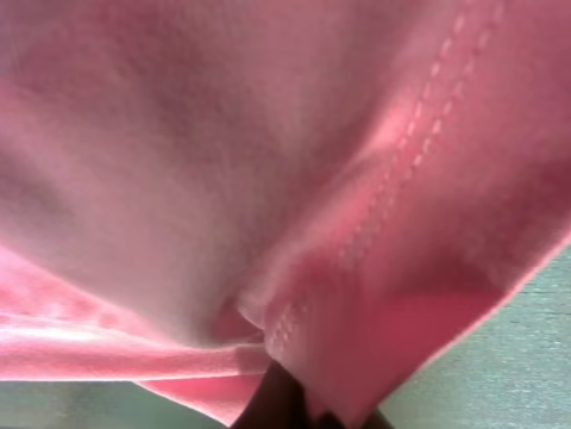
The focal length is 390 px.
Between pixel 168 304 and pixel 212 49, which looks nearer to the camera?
pixel 212 49

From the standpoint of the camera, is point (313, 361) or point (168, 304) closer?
point (313, 361)

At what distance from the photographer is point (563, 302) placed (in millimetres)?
86

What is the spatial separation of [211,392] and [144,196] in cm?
6.3

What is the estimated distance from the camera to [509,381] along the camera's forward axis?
12.7 cm

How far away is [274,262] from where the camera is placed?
0.309 feet

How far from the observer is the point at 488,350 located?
0.110 m

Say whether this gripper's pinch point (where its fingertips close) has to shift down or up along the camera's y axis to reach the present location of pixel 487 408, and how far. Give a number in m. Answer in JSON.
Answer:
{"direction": "down", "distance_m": 0.045}

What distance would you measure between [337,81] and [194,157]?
0.110 feet

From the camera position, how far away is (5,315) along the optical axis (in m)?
0.111

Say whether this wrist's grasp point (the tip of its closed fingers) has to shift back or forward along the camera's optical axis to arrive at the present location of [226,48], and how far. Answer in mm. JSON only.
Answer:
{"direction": "back", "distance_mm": 24}

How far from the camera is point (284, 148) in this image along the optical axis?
0.264ft

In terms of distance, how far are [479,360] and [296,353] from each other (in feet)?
0.226

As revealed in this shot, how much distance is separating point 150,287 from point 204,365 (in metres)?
0.030

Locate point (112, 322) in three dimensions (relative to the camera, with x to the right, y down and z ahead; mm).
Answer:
(-48, 30, 109)

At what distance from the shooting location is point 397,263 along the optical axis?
0.282 feet

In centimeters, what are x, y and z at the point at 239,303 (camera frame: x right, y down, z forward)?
(-1.2, 2.3, 10.2)

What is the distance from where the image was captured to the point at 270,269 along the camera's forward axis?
0.095m

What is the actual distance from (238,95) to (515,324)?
0.089 m

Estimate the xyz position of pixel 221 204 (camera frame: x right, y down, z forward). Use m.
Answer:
(-0.014, -0.002, 0.088)

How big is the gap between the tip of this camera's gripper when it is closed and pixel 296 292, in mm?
16

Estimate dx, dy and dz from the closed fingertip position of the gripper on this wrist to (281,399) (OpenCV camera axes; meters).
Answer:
(-0.007, -0.005, -0.032)

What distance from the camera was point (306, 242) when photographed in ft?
0.297

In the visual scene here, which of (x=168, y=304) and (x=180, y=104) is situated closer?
(x=180, y=104)

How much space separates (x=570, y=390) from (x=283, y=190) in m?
0.126
